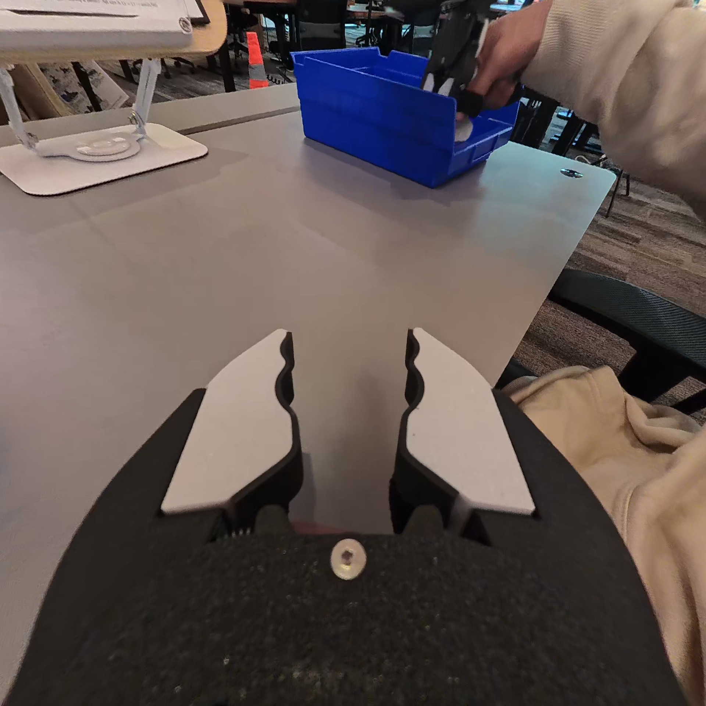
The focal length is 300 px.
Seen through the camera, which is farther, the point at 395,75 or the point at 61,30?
the point at 395,75

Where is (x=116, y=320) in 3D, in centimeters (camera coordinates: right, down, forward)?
(-18.4, -2.6, 23.0)

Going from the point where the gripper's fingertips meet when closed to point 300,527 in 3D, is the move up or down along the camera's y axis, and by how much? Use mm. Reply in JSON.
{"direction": "down", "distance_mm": 100}

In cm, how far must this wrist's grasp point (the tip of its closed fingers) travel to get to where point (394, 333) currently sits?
10.7

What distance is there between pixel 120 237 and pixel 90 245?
0.085 ft

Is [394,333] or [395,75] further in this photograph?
[395,75]

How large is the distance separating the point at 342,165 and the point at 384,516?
47.4cm

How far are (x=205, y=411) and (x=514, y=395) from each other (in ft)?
1.12

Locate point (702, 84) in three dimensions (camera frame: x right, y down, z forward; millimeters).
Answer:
(299, -231, 254)

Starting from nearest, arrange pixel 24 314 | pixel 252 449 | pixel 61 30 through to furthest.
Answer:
pixel 252 449 < pixel 24 314 < pixel 61 30

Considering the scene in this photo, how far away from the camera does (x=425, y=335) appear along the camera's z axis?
118 mm

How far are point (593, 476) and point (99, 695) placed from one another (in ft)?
1.05

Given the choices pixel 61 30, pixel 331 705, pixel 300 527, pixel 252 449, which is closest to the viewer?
pixel 331 705

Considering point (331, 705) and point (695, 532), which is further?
point (695, 532)

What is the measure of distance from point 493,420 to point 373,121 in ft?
1.56

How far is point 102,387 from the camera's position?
193mm

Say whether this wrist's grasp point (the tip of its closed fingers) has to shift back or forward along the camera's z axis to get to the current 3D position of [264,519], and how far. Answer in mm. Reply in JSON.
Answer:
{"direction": "back", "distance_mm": 86}

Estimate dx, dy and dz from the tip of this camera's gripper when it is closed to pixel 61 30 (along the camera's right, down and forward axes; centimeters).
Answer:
(-25.1, -27.0, 11.3)

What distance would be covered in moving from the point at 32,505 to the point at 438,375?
0.21 metres

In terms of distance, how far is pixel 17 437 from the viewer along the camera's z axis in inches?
6.70

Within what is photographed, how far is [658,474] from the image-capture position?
0.730ft

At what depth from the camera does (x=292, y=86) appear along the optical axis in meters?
0.73

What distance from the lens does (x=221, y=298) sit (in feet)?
0.83

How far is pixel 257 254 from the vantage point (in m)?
0.30

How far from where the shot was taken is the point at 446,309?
0.876 feet

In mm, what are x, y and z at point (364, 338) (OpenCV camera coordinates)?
(9, -12, 238)

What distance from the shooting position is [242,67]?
389.1 centimetres
